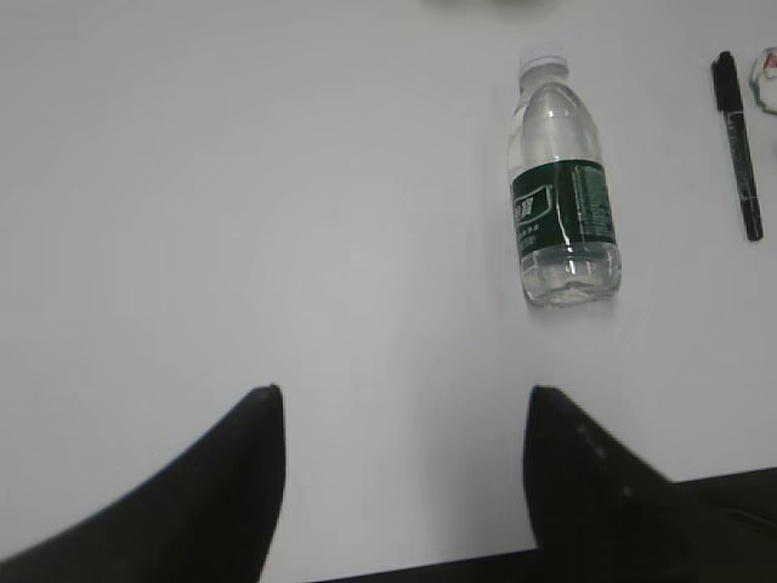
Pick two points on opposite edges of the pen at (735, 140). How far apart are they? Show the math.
Real size ~ 14.0 cm
Endpoints: (721, 52), (752, 239)
Size in the image = sqrt((752 - 721)**2 + (239 - 52)**2) = 190 px
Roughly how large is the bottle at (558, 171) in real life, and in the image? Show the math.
Real size ~ 17.5 cm
Endpoints: (543, 48), (575, 302)
Size in the image = sqrt((575 - 543)**2 + (302 - 48)**2) = 256 px
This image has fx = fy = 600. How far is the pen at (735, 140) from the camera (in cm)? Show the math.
Depth = focal length * real size / size in the image = 600 * 14.0 / 190 = 44.2 cm
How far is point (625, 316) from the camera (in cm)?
39.9
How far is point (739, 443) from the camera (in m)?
0.372
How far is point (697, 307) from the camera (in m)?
0.397
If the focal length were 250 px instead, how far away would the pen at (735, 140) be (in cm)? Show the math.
Depth = focal length * real size / size in the image = 250 * 14.0 / 190 = 18.4 cm
